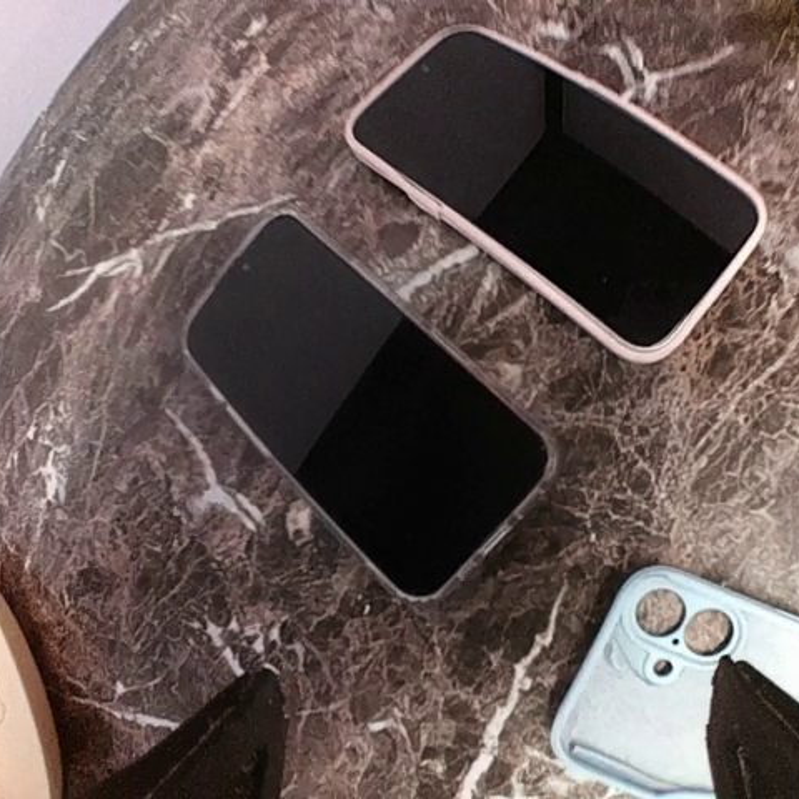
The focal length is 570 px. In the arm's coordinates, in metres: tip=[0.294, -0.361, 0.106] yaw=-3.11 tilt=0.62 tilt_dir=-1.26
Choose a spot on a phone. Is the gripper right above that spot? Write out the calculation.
Phone: pixel (603, 208)
Spot straight below the gripper: (548, 611)
Error right in the image ≈ 0.024 m
Error up in the image ≈ 0.129 m
Image right, in the arm's axes = (cos(yaw), sin(yaw)) = (cos(-3.11), sin(-3.11)) = (-1.000, -0.032)
Image up, in the arm's axes = (-sin(yaw), cos(yaw)) = (0.032, -1.000)
Move = error right × image right + error up × image up = 0.024 × (-1.000, -0.032) + 0.129 × (0.032, -1.000) = (-0.020, -0.130) m
Target = tip + move = (0.294, -0.361) + (-0.020, -0.130) = (0.274, -0.491) m
Distance to move = √((-0.020)² + (-0.130)²) = 0.132 m
Lined up (within 0.02 m)? 0.132 ≥ 0.02, so no
